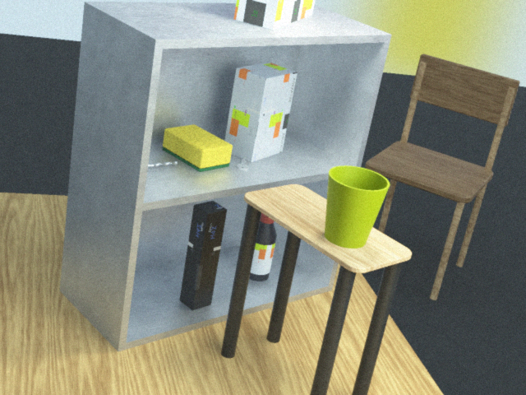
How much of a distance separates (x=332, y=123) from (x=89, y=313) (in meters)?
0.58

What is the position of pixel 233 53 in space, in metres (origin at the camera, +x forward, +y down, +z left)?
(1.573, -0.266, 0.054)

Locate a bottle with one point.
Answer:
(263, 249)

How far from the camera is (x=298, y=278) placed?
171.4cm

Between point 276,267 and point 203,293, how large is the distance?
24.7cm

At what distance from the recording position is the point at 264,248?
1646 mm

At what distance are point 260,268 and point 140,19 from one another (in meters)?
0.58

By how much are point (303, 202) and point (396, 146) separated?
2.32m

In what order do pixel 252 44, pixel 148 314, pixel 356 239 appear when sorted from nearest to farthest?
pixel 356 239, pixel 252 44, pixel 148 314

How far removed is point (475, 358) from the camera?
3.05 metres

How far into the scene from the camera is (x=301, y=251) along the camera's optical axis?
175.6cm

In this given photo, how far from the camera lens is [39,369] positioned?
1.33 m

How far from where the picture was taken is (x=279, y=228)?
1.80m

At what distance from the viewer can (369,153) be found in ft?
16.00

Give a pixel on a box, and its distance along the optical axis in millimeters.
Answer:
[202, 254], 1491 millimeters

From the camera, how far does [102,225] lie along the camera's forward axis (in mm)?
1389

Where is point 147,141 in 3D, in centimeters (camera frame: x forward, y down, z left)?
(126.2, -8.4, 17.2)

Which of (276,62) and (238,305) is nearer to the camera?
(238,305)

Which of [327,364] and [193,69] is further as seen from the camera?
[193,69]
